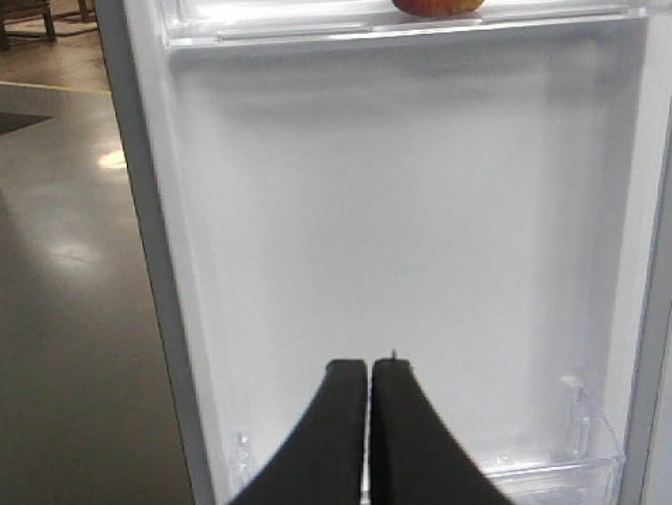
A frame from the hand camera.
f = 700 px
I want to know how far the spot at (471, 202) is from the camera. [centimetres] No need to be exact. 48
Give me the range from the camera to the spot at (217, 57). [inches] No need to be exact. 16
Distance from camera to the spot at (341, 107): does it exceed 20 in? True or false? False.
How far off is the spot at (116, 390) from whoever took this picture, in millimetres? 1958
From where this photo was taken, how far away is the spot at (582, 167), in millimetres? 474
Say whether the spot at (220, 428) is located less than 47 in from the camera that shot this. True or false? True.
